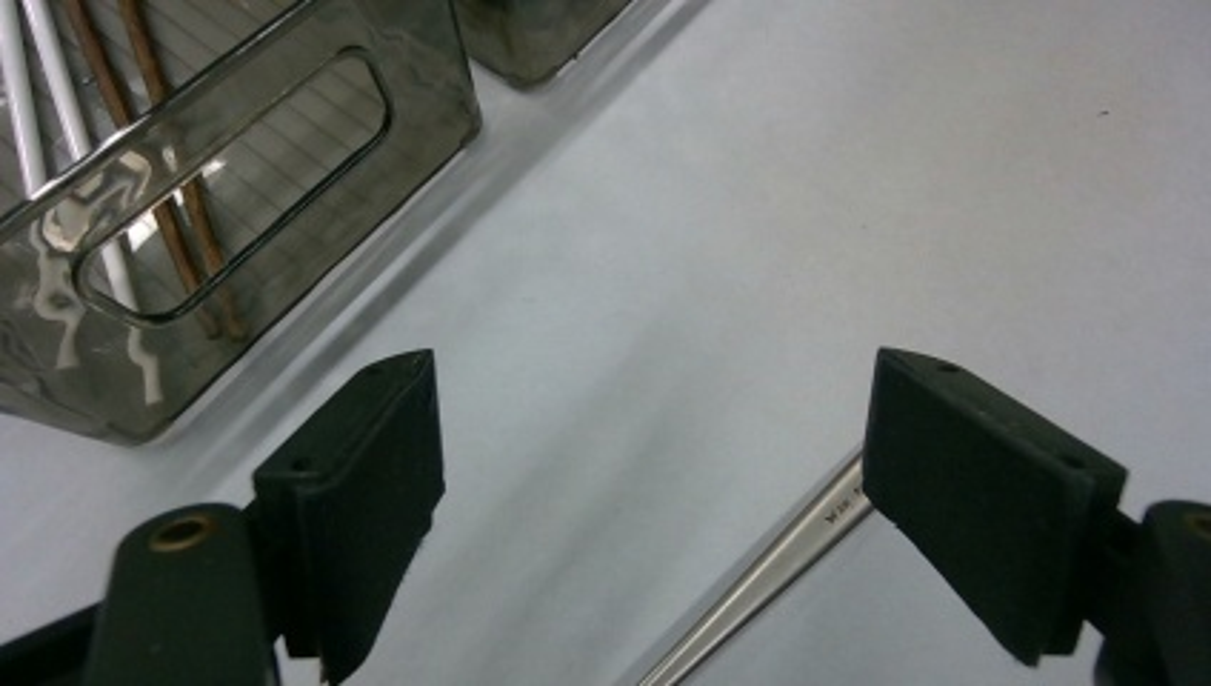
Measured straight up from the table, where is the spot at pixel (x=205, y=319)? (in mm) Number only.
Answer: 26
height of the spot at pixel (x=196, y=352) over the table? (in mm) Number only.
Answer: 19
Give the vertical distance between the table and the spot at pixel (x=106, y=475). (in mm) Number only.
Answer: 0
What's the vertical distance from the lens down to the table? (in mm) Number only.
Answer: 172
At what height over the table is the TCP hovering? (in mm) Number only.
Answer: 65
